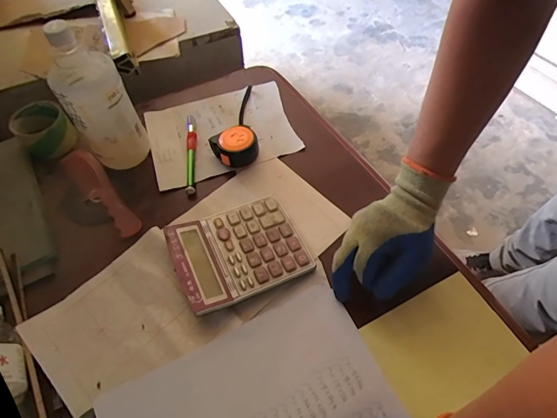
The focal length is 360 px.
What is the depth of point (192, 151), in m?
0.590
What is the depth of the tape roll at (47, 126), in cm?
59.9
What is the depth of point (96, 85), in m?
0.480
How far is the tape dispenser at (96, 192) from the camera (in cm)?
56.2
